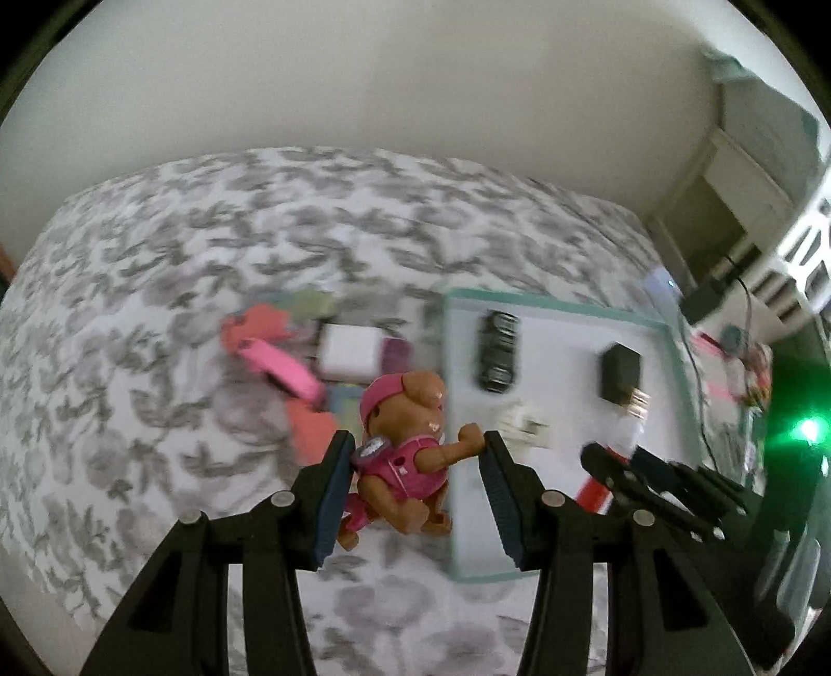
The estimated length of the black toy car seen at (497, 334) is 6.8 cm.
